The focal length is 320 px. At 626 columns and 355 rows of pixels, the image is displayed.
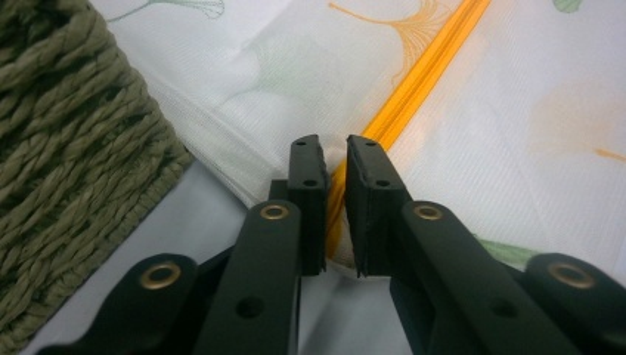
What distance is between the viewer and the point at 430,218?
70 mm

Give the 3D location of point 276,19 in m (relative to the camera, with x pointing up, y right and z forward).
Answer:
(0.072, -0.016, 0.145)

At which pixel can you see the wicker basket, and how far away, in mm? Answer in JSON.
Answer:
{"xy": [65, 164], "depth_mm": 73}

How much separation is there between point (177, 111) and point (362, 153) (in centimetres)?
6.9

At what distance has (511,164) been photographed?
0.120 m

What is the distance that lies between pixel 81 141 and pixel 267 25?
99 millimetres

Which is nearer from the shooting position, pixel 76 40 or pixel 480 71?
pixel 76 40

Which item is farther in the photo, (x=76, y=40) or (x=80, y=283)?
(x=80, y=283)

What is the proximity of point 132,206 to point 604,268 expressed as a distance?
15.3cm

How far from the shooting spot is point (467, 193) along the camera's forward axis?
0.110 metres

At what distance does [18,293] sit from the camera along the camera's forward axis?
7.9cm

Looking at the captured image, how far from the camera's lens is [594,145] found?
124mm

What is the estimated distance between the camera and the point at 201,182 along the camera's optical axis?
112mm

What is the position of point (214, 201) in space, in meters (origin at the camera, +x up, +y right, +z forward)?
(-0.009, -0.033, 0.109)

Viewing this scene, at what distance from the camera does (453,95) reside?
13.3cm

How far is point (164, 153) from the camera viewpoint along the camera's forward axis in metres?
0.097

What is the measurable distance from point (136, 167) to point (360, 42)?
106 millimetres

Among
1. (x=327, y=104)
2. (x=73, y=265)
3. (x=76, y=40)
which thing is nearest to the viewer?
(x=76, y=40)

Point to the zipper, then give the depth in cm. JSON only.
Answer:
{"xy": [414, 89], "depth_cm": 13.3}
